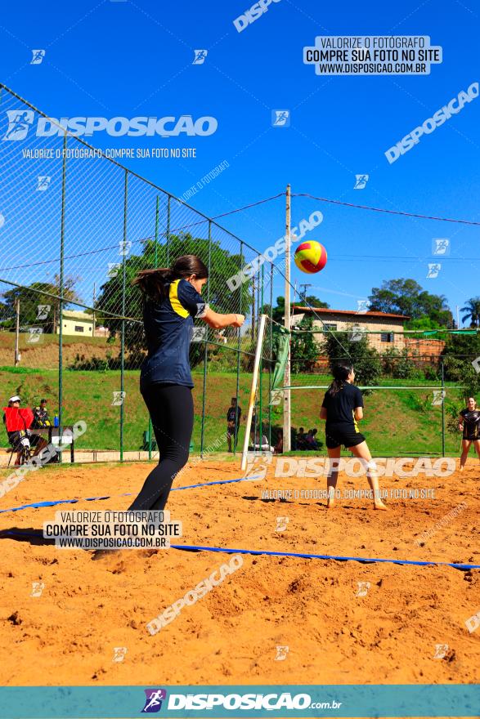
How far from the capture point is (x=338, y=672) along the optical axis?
7.64ft

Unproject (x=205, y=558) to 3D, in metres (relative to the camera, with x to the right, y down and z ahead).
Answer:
(-0.22, 1.26, 3.84)

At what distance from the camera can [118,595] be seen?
3.17 metres

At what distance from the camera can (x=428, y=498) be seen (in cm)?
721

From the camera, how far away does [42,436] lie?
13070 mm

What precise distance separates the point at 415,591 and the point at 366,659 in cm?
95

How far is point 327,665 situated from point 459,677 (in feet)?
1.62

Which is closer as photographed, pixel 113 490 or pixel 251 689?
pixel 251 689

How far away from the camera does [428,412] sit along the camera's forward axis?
88.6 ft

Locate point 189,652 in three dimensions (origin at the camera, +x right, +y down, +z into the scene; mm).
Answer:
(-212, 1224, 2529)

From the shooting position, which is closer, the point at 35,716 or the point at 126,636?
the point at 35,716

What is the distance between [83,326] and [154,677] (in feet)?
36.0

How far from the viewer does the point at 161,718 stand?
2.04 meters

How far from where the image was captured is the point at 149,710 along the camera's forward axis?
2092 millimetres

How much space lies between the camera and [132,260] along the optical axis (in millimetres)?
10984

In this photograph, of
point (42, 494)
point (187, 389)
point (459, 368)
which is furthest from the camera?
point (459, 368)

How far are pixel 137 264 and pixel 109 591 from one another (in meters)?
8.61

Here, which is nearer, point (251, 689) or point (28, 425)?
point (251, 689)

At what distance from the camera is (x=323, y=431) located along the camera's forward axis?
25.9 m

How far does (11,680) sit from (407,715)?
4.69 ft

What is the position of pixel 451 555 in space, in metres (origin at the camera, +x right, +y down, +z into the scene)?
(1.46, 1.35, 4.17)

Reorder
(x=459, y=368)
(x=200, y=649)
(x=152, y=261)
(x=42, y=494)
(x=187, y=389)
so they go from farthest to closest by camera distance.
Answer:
(x=459, y=368), (x=152, y=261), (x=42, y=494), (x=187, y=389), (x=200, y=649)

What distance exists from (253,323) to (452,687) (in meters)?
13.9
